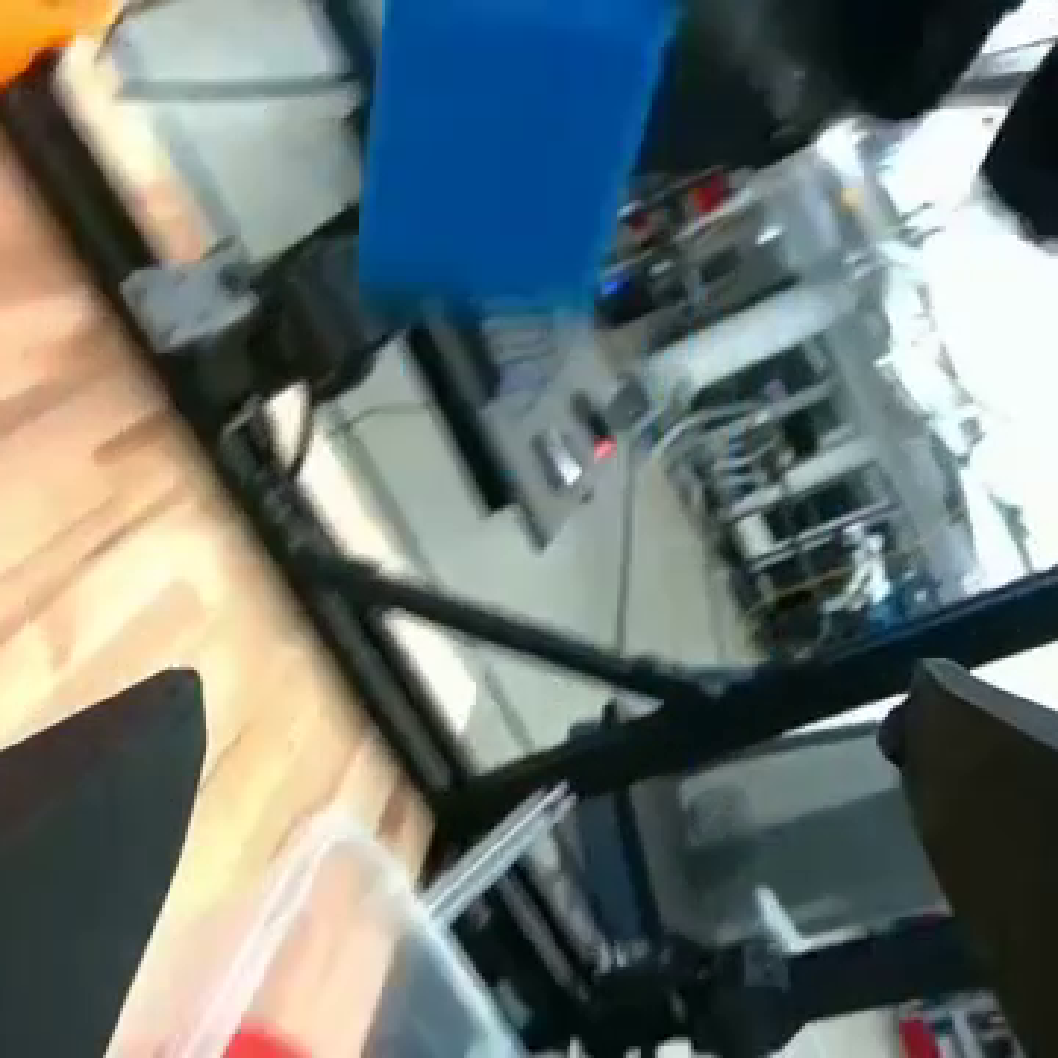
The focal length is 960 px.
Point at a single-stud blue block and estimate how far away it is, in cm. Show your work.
Pixel: (515, 77)
Opposite edges: (370, 148), (635, 155)
Size in the image = sqrt((635 - 370)^2 + (155 - 148)^2) = 265 px
True size ≈ 3.2 cm
Depth = focal length * true size / size in the image = 960 * 3.2 / 265 = 11.6 cm
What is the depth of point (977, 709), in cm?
9.1
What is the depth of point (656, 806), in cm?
219.0
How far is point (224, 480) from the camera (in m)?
0.643
